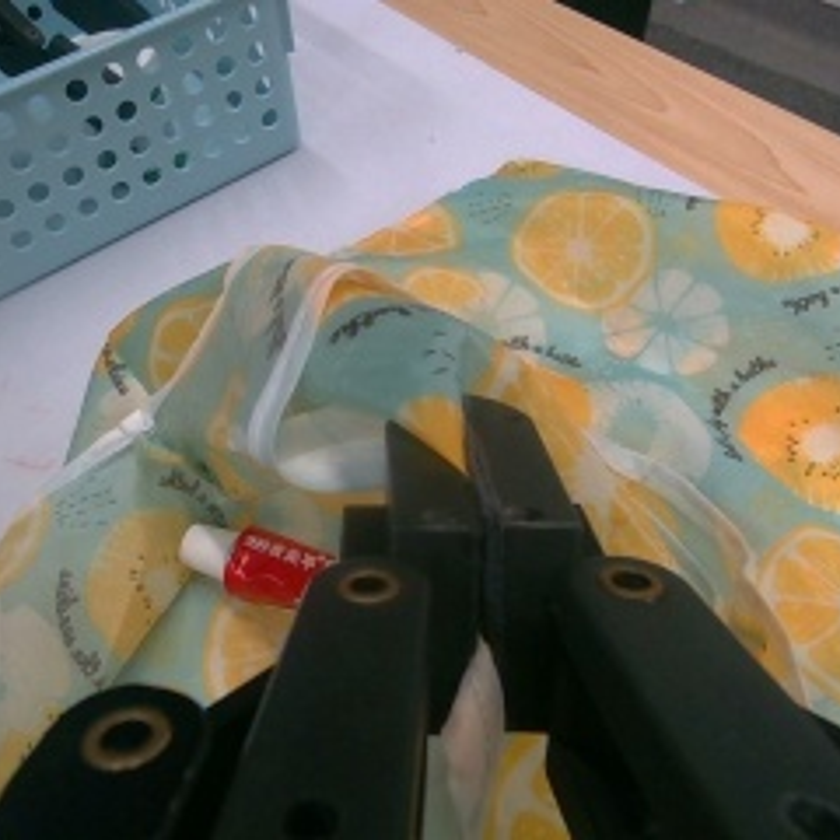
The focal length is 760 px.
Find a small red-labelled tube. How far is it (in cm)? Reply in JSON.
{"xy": [257, 561], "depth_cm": 21.1}
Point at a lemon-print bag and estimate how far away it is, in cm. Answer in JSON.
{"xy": [834, 439], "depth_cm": 23.4}
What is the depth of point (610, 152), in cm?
33.9
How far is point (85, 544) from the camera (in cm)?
20.6
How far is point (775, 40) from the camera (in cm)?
150.5
